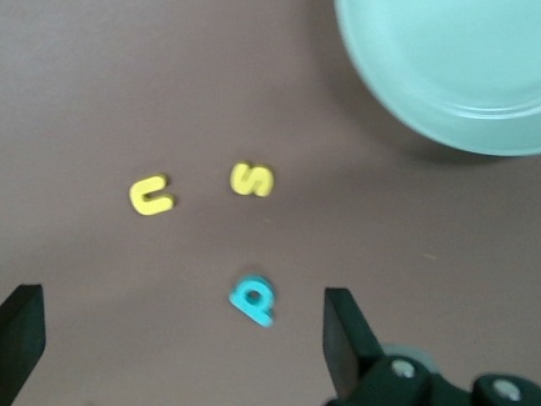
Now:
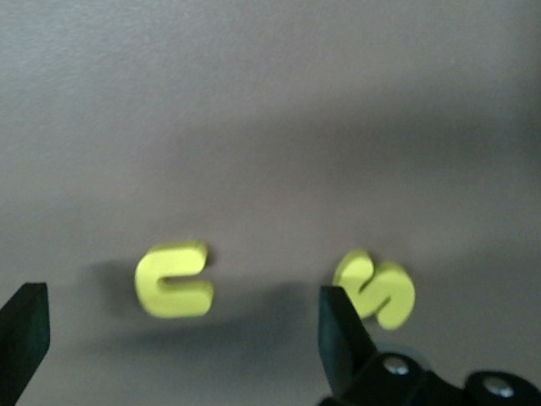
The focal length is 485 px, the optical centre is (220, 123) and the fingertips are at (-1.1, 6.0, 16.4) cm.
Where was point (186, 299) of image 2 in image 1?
[158, 203]
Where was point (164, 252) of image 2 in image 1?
[143, 181]
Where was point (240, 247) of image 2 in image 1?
[182, 171]
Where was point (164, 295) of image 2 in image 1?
[146, 203]
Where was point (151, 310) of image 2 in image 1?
[141, 211]
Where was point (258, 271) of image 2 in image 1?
[193, 182]
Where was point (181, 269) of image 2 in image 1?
[153, 188]
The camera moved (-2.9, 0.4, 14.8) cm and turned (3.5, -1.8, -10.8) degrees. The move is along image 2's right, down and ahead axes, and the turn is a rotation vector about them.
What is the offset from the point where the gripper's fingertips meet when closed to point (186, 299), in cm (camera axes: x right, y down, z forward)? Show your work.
Match in image 1: (158, 203)
Lens distortion: small
With the camera's turn undone = (158, 203) rotated by (-3.5, 1.8, 10.8) degrees = (156, 221)
Disparity in y = 221 - 299 = -78 px
Pixels from centre = 221 - 123 = 98 px
Depth = (focal length · move down - pixels from centre · move ahead) / disparity = (485 · 0.4 - 98 · 14.8) / (-78) = (194 - 1450.4) / (-78) = -1256.4 / (-78) = 16.1 cm
Right of the camera = (x - centre x) · depth / focal length = (186 - 220) · 16.1 / 485 = -1.1 cm
Down from the camera = (y - centre y) · depth / focal length = (299 - 123) · 16.1 / 485 = 5.8 cm
Offset = (right, down, depth) - fingertips = (-1.1, 5.8, 16.1) - (-1.1, 6.0, 16.4) = (0.0, -0.2, -0.3) cm
Between the fingers? yes
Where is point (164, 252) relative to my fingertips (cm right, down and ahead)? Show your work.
Match in image 1: (143, 181)
Lens distortion: small
With the camera's turn undone = (143, 181) rotated by (-3.5, 1.8, 10.8) degrees = (146, 197)
Disparity in y = 197 - 252 = -55 px
Pixels from centre = 197 - 123 = 74 px
Depth = (focal length · move down - pixels from centre · move ahead) / disparity = (485 · 0.4 - 74 · 14.8) / (-55) = (194 - 1095.2) / (-55) = -901.2 / (-55) = 16.4 cm
Right of the camera = (x - centre x) · depth / focal length = (164 - 220) · 16.4 / 485 = -1.9 cm
Down from the camera = (y - centre y) · depth / focal length = (252 - 123) · 16.4 / 485 = 4.4 cm
Offset = (right, down, depth) - fingertips = (-1.9, 4.4, 16.4) - (-1.1, 6.0, 16.4) = (-0.8, -1.6, 0.0) cm
Between the fingers? maybe
